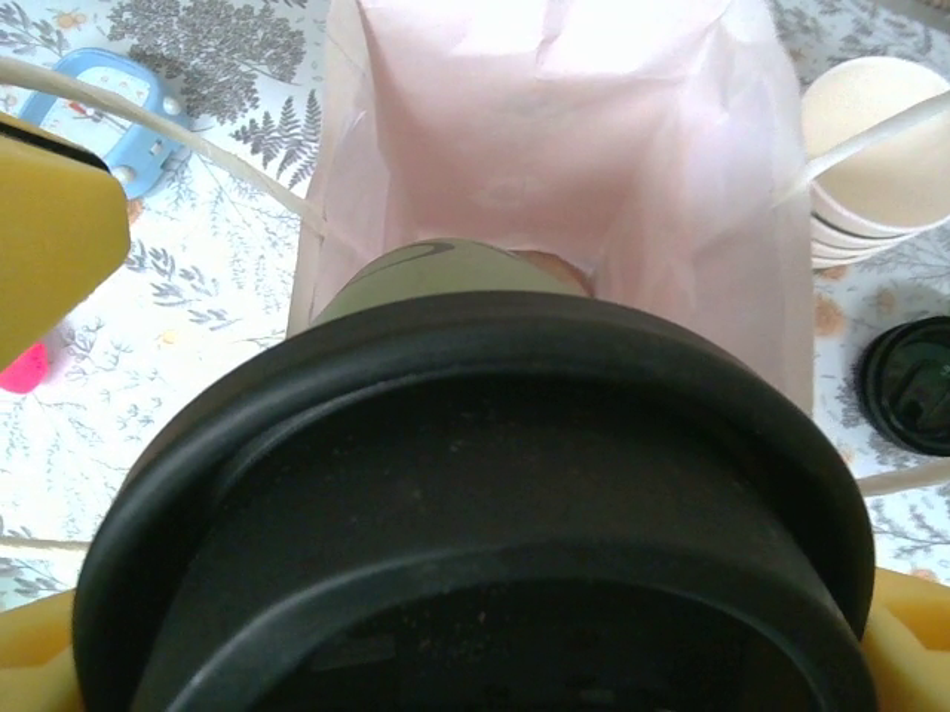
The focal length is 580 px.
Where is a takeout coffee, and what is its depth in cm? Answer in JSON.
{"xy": [475, 490], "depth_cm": 5.0}
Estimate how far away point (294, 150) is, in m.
0.43
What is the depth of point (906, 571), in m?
0.38
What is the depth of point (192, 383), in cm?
39.5
